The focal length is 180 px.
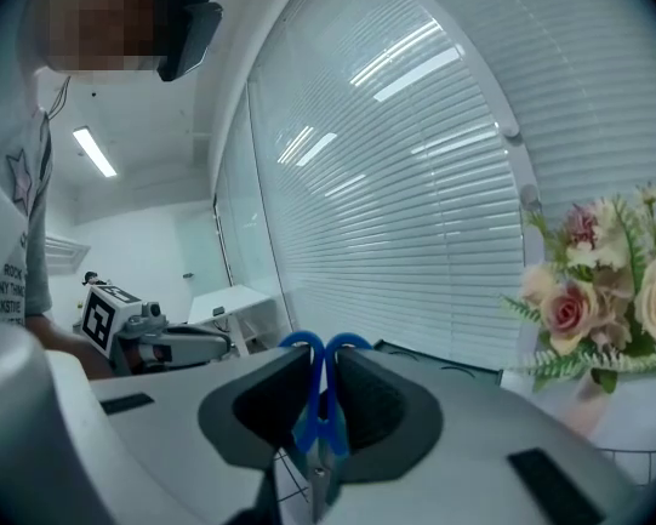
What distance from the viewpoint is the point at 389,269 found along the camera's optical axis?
0.488 meters

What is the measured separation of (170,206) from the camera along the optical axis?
2.869m

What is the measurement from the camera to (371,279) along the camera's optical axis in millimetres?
548

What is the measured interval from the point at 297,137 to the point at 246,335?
2409 millimetres

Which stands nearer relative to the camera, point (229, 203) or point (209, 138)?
point (229, 203)

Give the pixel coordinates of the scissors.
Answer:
(323, 411)

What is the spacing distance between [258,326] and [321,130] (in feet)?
6.698

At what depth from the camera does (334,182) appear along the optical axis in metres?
0.572

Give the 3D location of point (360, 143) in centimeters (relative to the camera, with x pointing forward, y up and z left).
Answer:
(45.2, 33.3, -9.2)

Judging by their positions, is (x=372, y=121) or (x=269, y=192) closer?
(x=372, y=121)

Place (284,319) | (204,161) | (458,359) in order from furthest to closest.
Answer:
1. (204,161)
2. (284,319)
3. (458,359)

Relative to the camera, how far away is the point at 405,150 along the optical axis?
36.6 centimetres

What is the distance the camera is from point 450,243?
1.135 feet

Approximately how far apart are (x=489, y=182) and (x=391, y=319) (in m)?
0.427

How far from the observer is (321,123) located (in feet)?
1.774

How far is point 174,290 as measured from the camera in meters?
2.849

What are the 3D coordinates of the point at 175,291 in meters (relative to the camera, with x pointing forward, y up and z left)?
(2.863, -0.575, 2.886)

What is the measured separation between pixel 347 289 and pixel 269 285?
79.8cm
